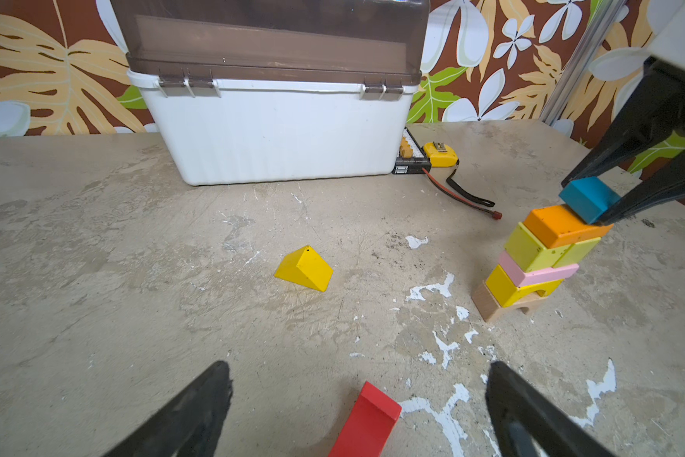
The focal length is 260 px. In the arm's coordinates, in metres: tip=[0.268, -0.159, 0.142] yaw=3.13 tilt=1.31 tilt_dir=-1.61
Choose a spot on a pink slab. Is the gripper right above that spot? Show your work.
Pink slab: at (521, 278)
Spot straight below the gripper: (335, 455)
Error right in the image ≈ 0.149 m
Error up in the image ≈ 0.102 m
Image right, in the arm's axes = (cos(yaw), sin(yaw)) = (cos(3.13), sin(3.13)) = (-1.000, 0.012)
Image up, in the arm's axes = (-sin(yaw), cos(yaw)) = (-0.012, -1.000)
Move = error right * image right + error up * image up = 0.149 * (-1.000, 0.012) + 0.102 * (-0.012, -1.000) = (-0.150, -0.100) m
Target = tip + move = (0.268, -0.159) + (-0.150, -0.100) = (0.118, -0.259) m
Length of the move = sqrt((-0.150)^2 + (-0.100)^2) = 0.180 m
Lined up (within 0.02 m)? 0.180 >= 0.02, so no
